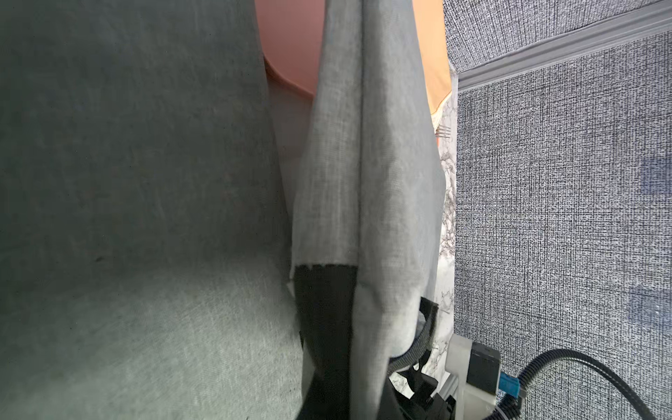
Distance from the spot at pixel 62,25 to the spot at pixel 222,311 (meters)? 0.123m
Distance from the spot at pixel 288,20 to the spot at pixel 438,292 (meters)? 0.512m
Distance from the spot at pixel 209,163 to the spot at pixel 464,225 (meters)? 0.679m
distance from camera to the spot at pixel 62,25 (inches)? 3.2in
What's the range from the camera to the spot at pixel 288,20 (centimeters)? 18.9cm
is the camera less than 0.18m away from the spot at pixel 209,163 yes
